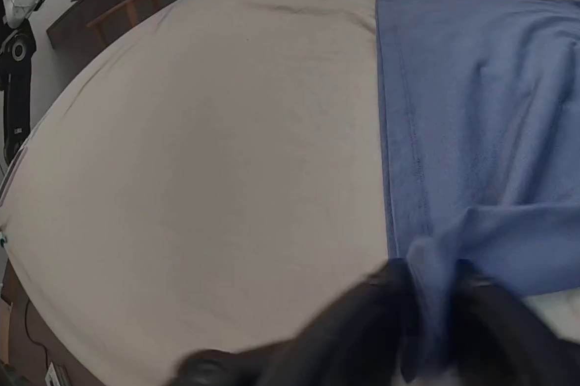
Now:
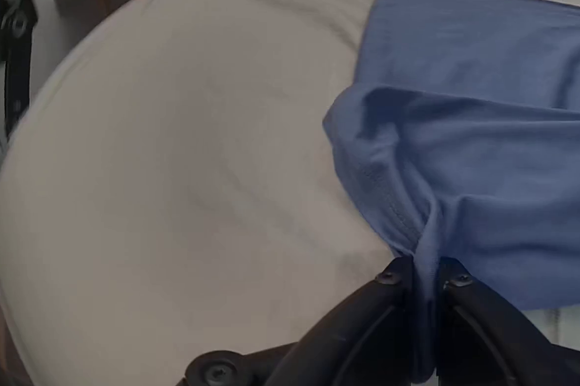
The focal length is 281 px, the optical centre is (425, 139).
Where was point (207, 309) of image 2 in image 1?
[294, 172]
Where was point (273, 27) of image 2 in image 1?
[300, 24]
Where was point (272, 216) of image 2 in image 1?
[340, 114]
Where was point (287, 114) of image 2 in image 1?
[335, 66]
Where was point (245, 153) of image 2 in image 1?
[310, 87]
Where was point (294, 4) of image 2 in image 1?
[311, 9]
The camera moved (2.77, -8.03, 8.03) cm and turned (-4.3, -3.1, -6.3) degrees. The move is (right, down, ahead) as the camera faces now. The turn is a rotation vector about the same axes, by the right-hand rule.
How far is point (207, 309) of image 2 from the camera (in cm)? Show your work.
In image 1: (294, 172)
Lens distortion: too large to triangulate
Depth by eye ≈ 8.9 cm
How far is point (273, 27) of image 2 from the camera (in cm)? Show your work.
In image 1: (300, 24)
Lens distortion: too large to triangulate
Depth by eye ≈ 25.3 cm
